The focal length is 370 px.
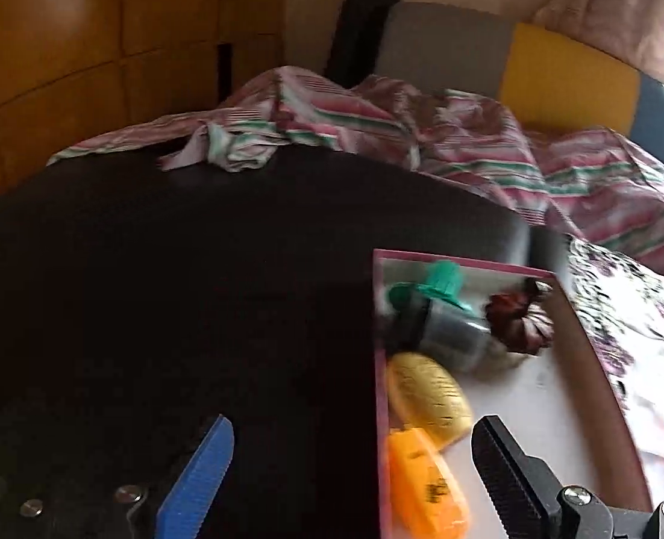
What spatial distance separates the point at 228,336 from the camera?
286 mm

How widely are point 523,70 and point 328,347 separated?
3.162ft

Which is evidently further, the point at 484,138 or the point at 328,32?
the point at 328,32

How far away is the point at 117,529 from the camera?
5.3cm

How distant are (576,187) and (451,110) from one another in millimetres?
339

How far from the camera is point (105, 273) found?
13.33 inches

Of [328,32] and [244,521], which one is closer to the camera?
[244,521]

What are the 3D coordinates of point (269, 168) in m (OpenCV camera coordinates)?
(-0.095, -0.153, 0.540)

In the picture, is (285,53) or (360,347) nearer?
(360,347)

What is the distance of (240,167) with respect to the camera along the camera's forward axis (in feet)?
1.743

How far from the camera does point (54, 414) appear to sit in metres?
0.211

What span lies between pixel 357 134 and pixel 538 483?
2.200ft

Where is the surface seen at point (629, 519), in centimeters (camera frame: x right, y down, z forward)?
(6.9, 5.5, 4.9)

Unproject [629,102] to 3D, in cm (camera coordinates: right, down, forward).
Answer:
(79.3, -50.0, 69.5)

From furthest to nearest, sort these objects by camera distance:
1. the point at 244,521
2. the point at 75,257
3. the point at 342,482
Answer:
the point at 75,257, the point at 342,482, the point at 244,521

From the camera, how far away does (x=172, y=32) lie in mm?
845

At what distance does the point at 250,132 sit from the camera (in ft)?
1.935

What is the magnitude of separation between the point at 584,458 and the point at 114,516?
0.288 metres

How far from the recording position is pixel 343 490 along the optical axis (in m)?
0.195

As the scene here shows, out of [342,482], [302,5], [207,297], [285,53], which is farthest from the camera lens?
[285,53]

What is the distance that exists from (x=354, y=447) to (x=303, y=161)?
0.454 m

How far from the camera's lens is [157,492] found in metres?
0.067
